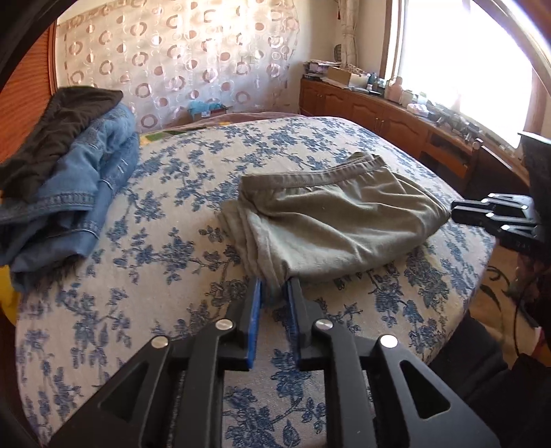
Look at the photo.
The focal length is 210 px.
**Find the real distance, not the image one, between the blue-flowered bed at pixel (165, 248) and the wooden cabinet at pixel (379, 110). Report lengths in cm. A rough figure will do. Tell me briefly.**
Around 160 cm.

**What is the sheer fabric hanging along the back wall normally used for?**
Covering a window

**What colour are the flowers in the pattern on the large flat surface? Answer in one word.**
Blue

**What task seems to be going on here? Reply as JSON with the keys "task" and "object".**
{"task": "folding laundry", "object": "grey-green garment"}

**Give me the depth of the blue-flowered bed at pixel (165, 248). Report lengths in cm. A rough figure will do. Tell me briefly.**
Depth: 17 cm.

